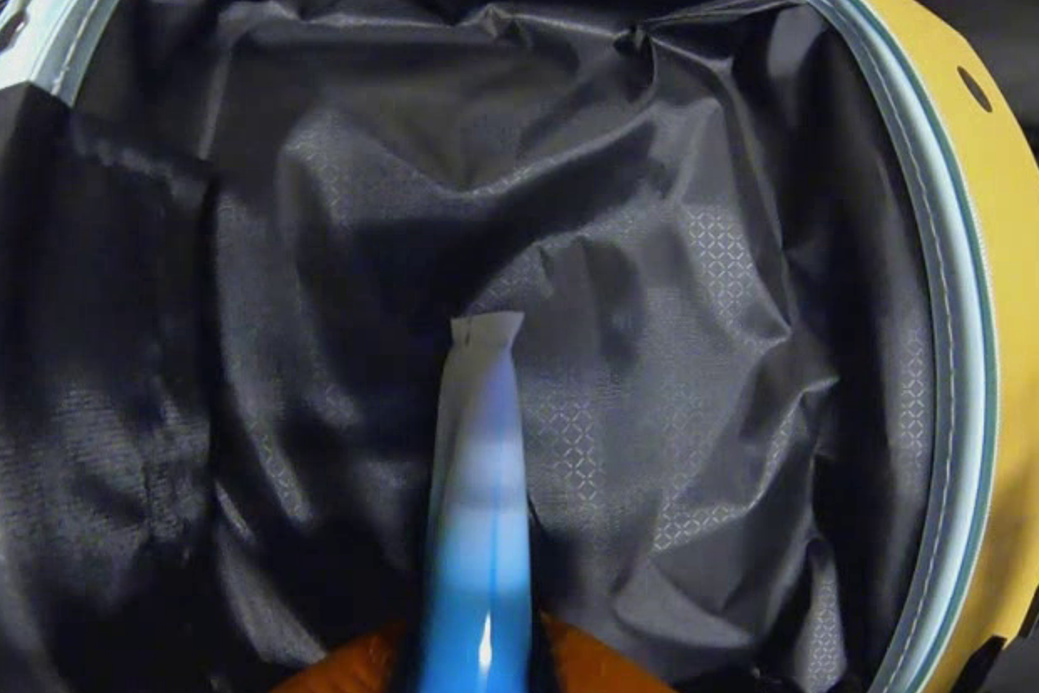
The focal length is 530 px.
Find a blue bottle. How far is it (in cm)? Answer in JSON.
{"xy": [475, 640], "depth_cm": 10.8}
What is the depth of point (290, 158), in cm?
12.7
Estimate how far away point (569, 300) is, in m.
0.14
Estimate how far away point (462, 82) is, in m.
0.14
